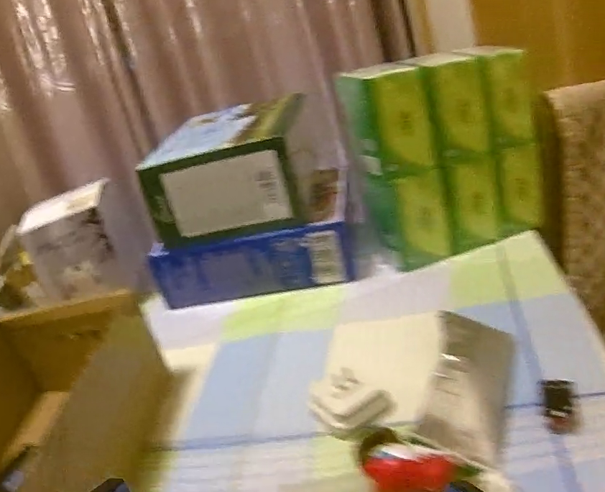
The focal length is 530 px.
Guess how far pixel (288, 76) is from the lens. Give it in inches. Its depth is about 62.2 inches.
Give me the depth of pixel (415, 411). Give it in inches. Approximately 18.8 inches.
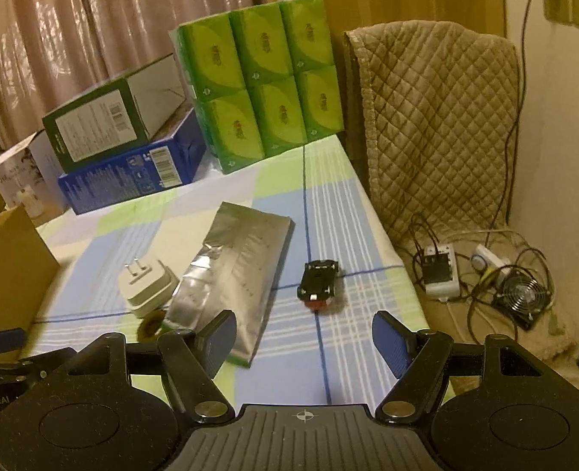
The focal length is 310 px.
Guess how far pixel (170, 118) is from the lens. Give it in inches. Its depth is about 22.4 inches.
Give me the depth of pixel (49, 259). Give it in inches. Approximately 15.7 inches.
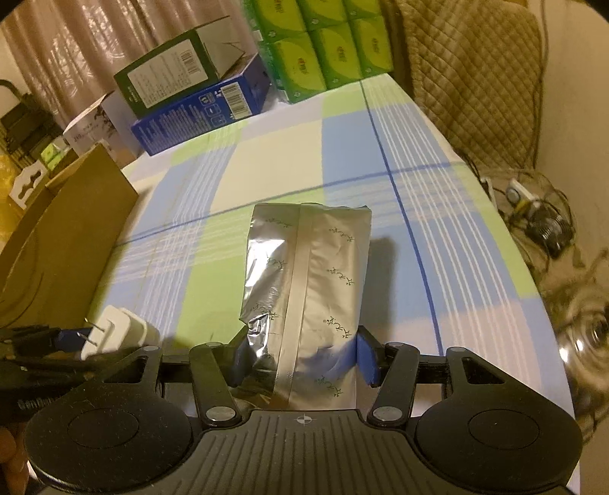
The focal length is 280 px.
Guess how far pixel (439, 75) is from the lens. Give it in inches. Its depth is about 18.7 inches.
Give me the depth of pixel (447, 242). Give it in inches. Approximately 8.5 inches.
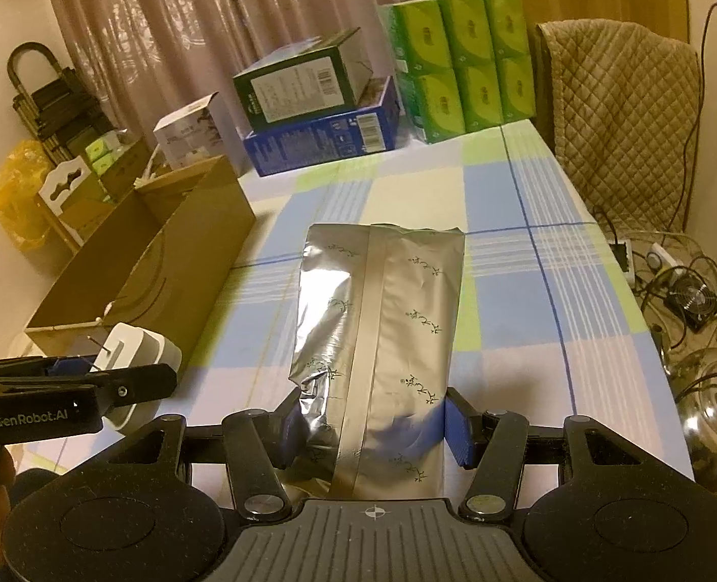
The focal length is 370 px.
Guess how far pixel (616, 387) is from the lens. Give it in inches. Its depth is about 9.8 inches.
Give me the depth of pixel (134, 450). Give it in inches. Approximately 2.7 inches.
